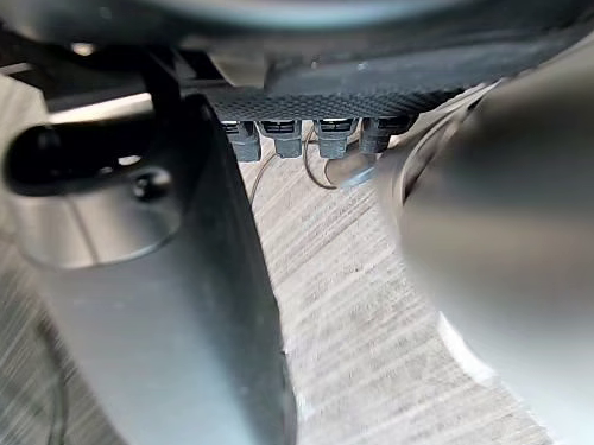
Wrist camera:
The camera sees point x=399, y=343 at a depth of 69.3 cm.
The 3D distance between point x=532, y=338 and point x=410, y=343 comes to 66.9 cm.
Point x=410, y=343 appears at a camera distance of 68.6 cm.
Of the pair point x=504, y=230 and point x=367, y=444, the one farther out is point x=367, y=444.
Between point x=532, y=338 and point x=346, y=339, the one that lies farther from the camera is point x=346, y=339.
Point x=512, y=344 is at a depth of 7.8 cm.
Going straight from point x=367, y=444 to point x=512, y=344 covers 87.0 cm.
